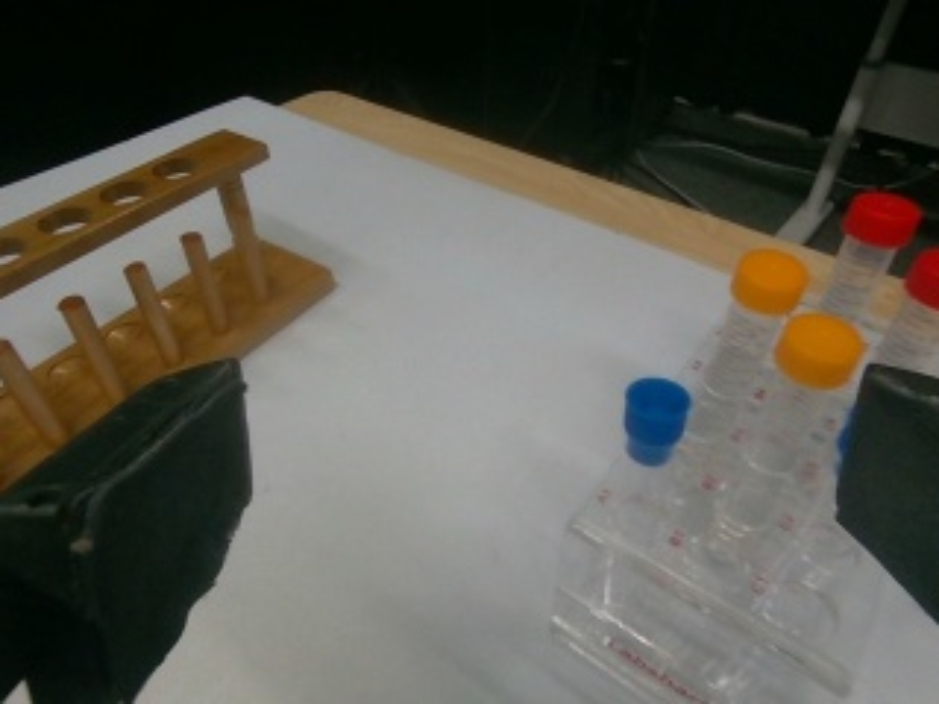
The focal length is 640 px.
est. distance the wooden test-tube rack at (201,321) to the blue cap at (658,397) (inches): 10
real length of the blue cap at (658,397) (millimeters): 22
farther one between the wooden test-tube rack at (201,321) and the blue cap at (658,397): wooden test-tube rack
